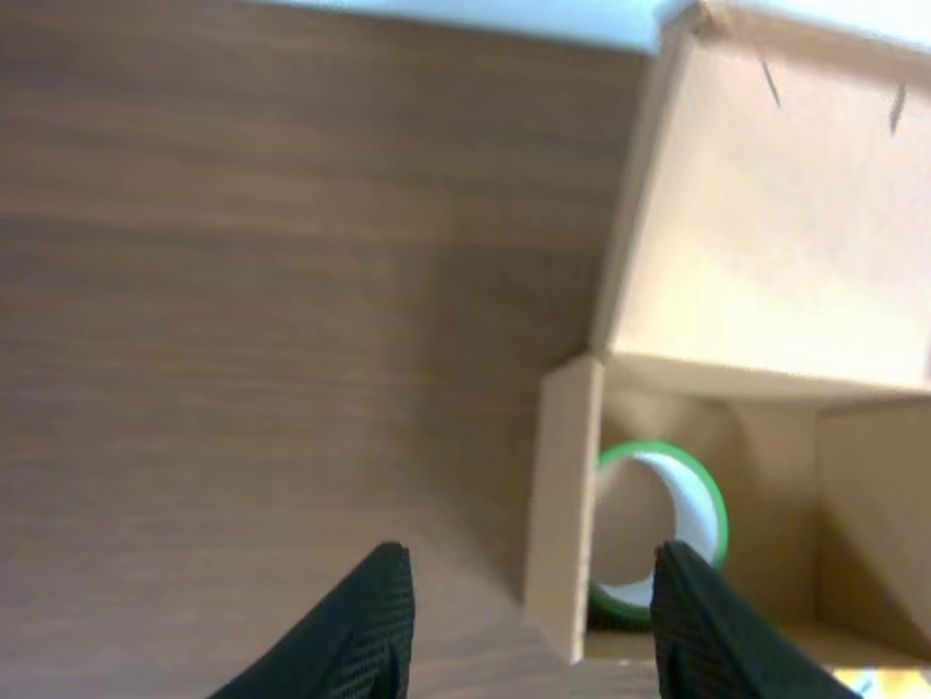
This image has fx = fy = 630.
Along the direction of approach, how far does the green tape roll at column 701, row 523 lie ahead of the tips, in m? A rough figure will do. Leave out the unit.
0.20

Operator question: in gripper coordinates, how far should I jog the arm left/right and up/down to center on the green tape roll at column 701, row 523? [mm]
89 to the right, 168 down

